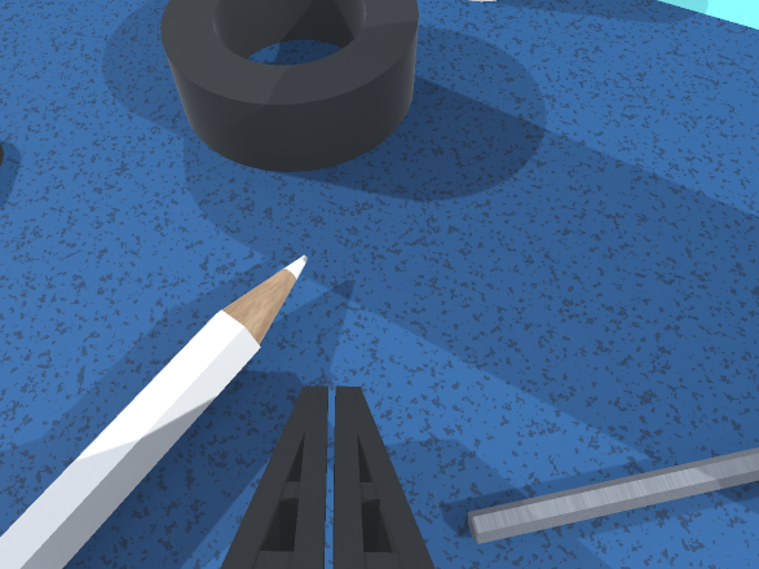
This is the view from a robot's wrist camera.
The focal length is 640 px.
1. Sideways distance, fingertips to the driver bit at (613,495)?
1.6 inches to the right
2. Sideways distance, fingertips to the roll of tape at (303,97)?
0.2 inches to the left
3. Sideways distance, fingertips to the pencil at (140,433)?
1.1 inches to the left
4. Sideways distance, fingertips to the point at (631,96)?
2.6 inches to the right
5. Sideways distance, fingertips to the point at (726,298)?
2.8 inches to the right
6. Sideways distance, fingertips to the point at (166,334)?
1.2 inches to the left
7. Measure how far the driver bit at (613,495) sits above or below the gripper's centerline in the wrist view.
0.3 inches down
